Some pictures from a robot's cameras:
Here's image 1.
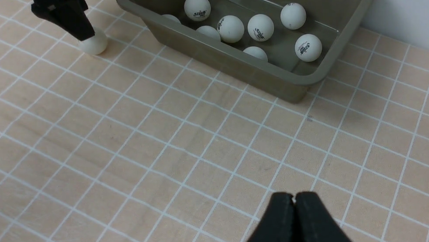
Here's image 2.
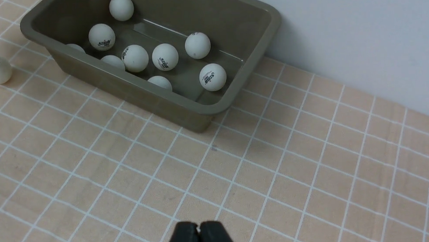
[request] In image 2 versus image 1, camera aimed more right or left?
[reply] Right.
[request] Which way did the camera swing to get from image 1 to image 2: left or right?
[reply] Right.
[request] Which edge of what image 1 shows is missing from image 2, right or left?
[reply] Left.
